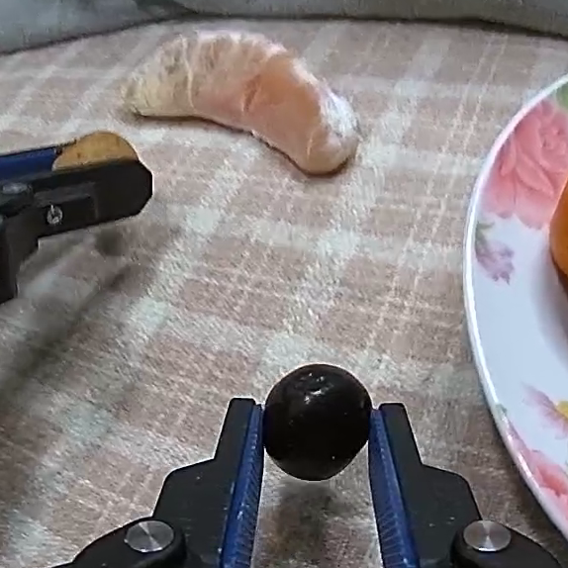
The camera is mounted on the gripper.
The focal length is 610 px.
**Question:** need width of the small round dark fruit at x=318, y=407
Measure in cm. Reply in plain English.
**Answer:** The real-world width of the small round dark fruit at x=318, y=407 is close to 2.4 cm.

